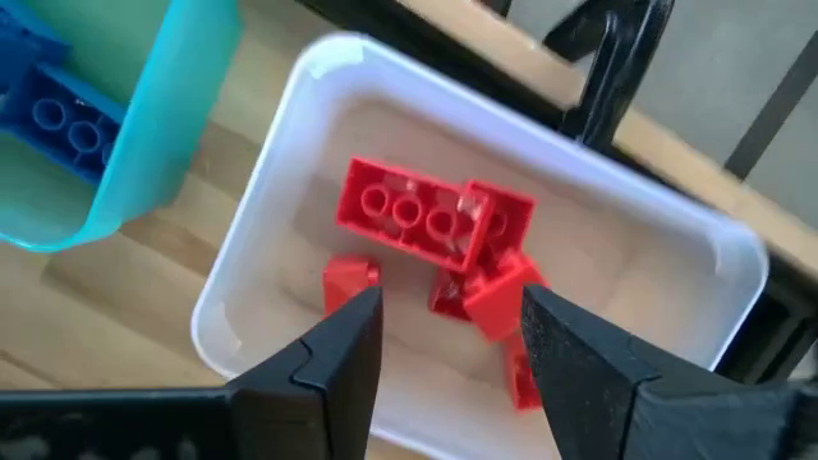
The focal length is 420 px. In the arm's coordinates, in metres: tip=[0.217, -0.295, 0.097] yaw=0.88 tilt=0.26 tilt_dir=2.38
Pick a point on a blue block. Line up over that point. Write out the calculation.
Blue block: pixel (58, 114)
Where the gripper would land: (440, 260)
Offset right in the picture ≈ -0.167 m
Offset up in the picture ≈ 0.063 m
Picture right, in the arm's axes = (cos(yaw), sin(yaw)) = (cos(0.88), sin(0.88)) = (0.637, 0.771)
Picture up, in the arm's axes = (-sin(yaw), cos(yaw)) = (-0.771, 0.637)
Move = offset right · picture right + offset up · picture up = -0.167 · (0.637, 0.771) + 0.063 · (-0.771, 0.637) = (-0.155, -0.089) m
New position = tip + move = (0.217, -0.295) + (-0.155, -0.089) = (0.062, -0.384) m
Distance to move = √((-0.155)² + (-0.089)²) = 0.179 m
Lined up to begin with (within 0.02 m)? 0.179 ≥ 0.02, so no
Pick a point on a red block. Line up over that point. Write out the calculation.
Red block: pixel (424, 216)
Where the gripper would land: (440, 260)
Offset right in the picture ≈ -0.006 m
Offset up in the picture ≈ 0.018 m
Picture right, in the arm's axes = (cos(yaw), sin(yaw)) = (cos(0.88), sin(0.88)) = (0.637, 0.771)
Picture up, in the arm's axes = (-sin(yaw), cos(yaw)) = (-0.771, 0.637)
Move = offset right · picture right + offset up · picture up = -0.006 · (0.637, 0.771) + 0.018 · (-0.771, 0.637) = (-0.018, 0.007) m
New position = tip + move = (0.217, -0.295) + (-0.018, 0.007) = (0.199, -0.288) m
Distance to move = √((-0.018)² + 0.007²) = 0.019 m
Lined up to begin with (within 0.02 m)? 0.019 < 0.02, so yes
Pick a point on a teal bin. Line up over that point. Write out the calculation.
Teal bin: pixel (151, 72)
Where the gripper would land: (440, 260)
Offset right in the picture ≈ -0.097 m
Offset up in the picture ≈ 0.069 m
Picture right, in the arm's axes = (cos(yaw), sin(yaw)) = (cos(0.88), sin(0.88)) = (0.637, 0.771)
Picture up, in the arm's axes = (-sin(yaw), cos(yaw)) = (-0.771, 0.637)
Move = offset right · picture right + offset up · picture up = -0.097 · (0.637, 0.771) + 0.069 · (-0.771, 0.637) = (-0.115, -0.031) m
New position = tip + move = (0.217, -0.295) + (-0.115, -0.031) = (0.102, -0.326) m
Distance to move = √((-0.115)² + (-0.031)²) = 0.119 m
Lined up to begin with (within 0.02 m)? 0.119 ≥ 0.02, so no
